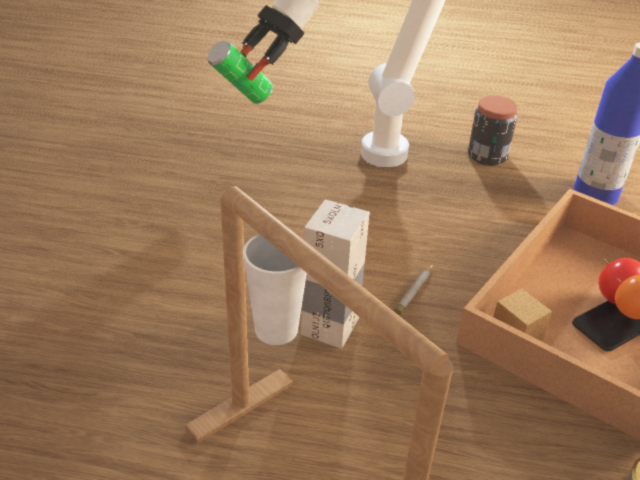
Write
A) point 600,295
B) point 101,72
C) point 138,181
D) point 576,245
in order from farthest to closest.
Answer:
point 101,72 → point 138,181 → point 576,245 → point 600,295

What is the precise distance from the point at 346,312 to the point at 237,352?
0.670 ft

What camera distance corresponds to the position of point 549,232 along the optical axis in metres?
1.316

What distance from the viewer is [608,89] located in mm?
1323

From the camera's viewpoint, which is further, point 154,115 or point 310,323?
point 154,115

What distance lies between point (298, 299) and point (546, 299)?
1.981 ft

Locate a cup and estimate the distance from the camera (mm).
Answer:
[273, 291], 746 mm

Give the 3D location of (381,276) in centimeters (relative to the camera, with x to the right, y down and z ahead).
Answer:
(10.4, 6.2, 126.1)

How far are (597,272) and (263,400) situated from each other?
63.3cm

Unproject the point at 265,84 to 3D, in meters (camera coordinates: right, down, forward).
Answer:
(-0.102, -0.291, 1.391)

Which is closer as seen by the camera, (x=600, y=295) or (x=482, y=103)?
(x=600, y=295)

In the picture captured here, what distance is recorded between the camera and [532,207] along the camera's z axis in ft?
4.698

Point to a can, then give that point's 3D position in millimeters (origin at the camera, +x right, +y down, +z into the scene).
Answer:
[239, 71], at (-145, -304, 1342)

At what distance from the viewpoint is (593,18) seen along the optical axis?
2.175 metres

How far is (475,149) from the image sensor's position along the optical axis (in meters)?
1.530

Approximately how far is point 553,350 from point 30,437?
720mm

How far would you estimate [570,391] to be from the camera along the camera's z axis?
1.052m

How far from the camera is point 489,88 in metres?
1.809

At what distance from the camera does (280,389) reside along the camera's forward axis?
3.456ft
